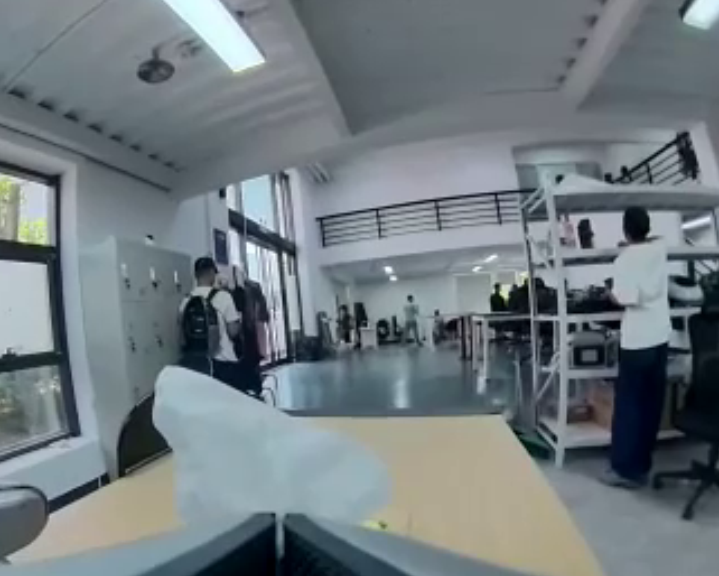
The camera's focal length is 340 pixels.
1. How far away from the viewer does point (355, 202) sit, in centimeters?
495.2 centimeters
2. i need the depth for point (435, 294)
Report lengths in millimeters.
5094 millimeters
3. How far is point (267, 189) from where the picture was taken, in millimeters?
4817 millimeters
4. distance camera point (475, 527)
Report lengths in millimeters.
471 millimeters
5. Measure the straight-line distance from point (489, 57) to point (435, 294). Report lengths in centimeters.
339.8 centimeters
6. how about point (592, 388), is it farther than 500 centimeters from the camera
no
